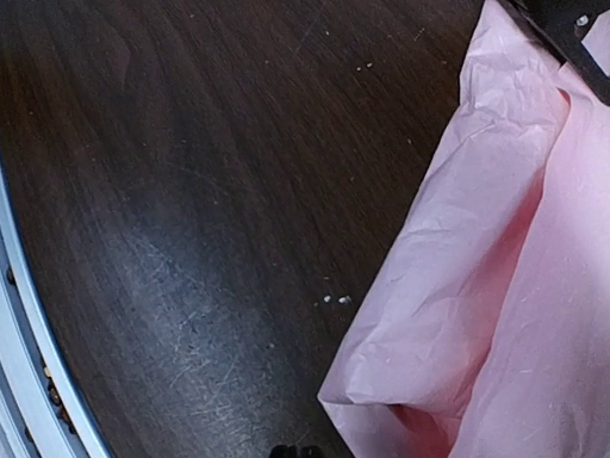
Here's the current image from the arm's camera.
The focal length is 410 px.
viewer distance to the table at (x=203, y=200) ... 17 centimetres.
pink paper visible ... 1.
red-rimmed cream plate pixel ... Can't see any red-rimmed cream plate.
